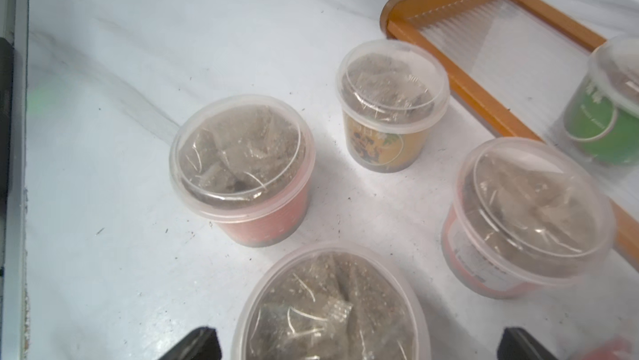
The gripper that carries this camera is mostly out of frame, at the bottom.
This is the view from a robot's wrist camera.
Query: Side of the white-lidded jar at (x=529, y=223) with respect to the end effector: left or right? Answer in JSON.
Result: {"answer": "right"}
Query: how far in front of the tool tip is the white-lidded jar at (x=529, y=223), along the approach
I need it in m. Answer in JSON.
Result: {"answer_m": 0.064}
